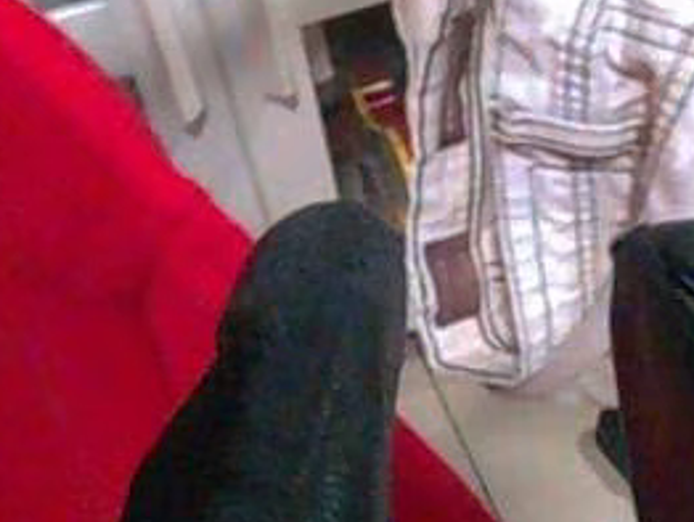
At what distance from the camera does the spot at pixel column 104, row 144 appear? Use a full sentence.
The picture puts the spot at pixel column 104, row 144 at a depth of 21.0 centimetres.
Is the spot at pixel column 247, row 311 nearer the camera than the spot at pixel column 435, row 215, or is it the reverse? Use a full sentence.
Comparing the spot at pixel column 247, row 311 and the spot at pixel column 435, row 215, the smaller distance from the camera belongs to the spot at pixel column 247, row 311.
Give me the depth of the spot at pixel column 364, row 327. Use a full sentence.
The spot at pixel column 364, row 327 lies at roughly 7.8 centimetres from the camera.
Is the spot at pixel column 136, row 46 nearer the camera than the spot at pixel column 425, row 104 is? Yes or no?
no
